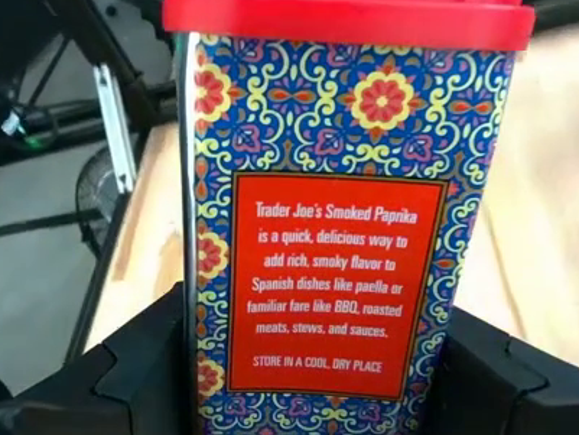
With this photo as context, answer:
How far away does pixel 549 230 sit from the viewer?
1.236 ft

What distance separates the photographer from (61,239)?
183.3 cm

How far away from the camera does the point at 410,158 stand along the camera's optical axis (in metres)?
0.064

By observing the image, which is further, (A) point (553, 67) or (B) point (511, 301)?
(A) point (553, 67)

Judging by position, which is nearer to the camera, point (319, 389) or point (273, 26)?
point (273, 26)

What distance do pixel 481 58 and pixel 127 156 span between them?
1.823 feet

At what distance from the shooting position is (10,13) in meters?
2.487

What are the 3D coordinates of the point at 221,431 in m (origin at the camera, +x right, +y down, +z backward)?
(-0.012, 0.036, -0.078)

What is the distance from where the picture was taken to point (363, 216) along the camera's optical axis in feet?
0.223

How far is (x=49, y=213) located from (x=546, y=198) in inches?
79.22

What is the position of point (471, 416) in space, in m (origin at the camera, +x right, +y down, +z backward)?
(0.029, 0.032, -0.077)

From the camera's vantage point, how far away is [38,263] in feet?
5.868

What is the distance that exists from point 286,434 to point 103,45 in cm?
55.2

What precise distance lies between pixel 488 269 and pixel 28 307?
1726 mm

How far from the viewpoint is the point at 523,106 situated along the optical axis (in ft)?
1.512

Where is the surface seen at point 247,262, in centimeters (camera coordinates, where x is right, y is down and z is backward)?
(-0.6, 0.7, -6.9)

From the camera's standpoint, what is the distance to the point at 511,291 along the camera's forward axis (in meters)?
0.356

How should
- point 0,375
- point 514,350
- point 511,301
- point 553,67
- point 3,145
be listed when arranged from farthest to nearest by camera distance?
point 0,375 → point 3,145 → point 553,67 → point 511,301 → point 514,350

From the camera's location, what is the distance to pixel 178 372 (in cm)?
8.1

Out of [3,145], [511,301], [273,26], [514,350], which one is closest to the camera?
[273,26]

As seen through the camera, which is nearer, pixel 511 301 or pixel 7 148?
pixel 511 301

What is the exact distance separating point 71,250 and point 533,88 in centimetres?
171.1

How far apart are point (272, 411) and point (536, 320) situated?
12.48 inches
